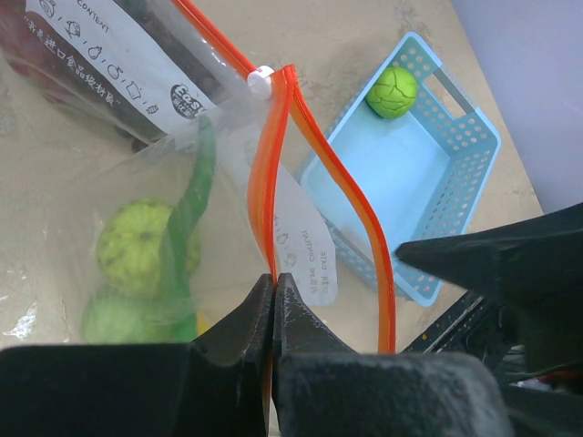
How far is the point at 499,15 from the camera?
2.091 ft

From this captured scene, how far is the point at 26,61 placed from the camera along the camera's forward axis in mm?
260

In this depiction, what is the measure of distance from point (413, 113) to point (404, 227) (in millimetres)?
181

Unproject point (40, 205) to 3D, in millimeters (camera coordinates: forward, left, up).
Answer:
(312, 228, 15)

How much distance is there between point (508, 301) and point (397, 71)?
36.3cm

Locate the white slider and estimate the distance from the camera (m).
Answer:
(261,82), 0.184 m

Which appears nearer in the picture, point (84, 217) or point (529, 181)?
point (84, 217)

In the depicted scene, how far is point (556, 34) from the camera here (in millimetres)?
587

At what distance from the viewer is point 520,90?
65.9 centimetres

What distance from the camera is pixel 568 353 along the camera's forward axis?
161 mm

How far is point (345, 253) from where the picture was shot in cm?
41.6

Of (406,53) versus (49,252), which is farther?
(406,53)

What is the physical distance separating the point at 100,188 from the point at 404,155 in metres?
0.401

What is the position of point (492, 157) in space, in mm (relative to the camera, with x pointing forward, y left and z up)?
(476, -266, 87)

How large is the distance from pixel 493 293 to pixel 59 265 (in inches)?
13.36

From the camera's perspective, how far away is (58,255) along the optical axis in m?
0.312

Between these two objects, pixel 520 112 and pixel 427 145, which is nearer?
pixel 427 145

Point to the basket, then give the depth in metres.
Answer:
(428, 191), 0.531 metres

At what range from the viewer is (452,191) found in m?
0.497
